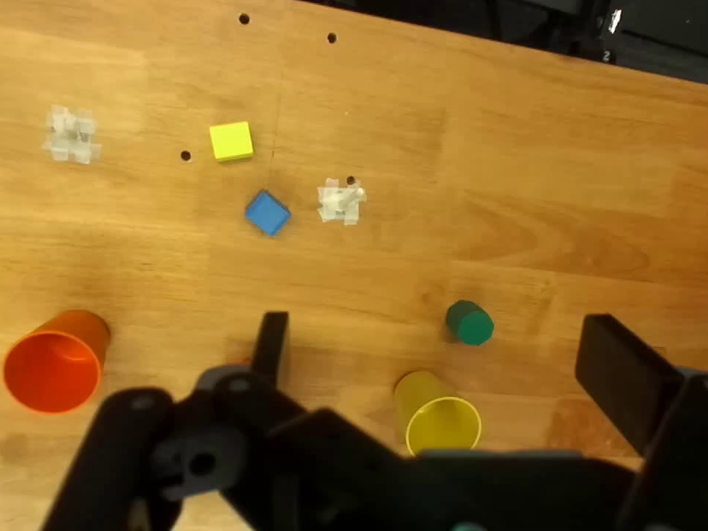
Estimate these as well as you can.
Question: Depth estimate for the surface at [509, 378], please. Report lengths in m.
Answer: 0.63 m

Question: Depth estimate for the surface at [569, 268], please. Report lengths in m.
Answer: 0.61 m

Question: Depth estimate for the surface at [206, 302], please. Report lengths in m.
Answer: 0.54 m

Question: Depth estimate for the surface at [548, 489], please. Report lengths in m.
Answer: 0.09 m

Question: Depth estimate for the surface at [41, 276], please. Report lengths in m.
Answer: 0.50 m

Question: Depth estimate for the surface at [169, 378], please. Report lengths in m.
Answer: 0.55 m

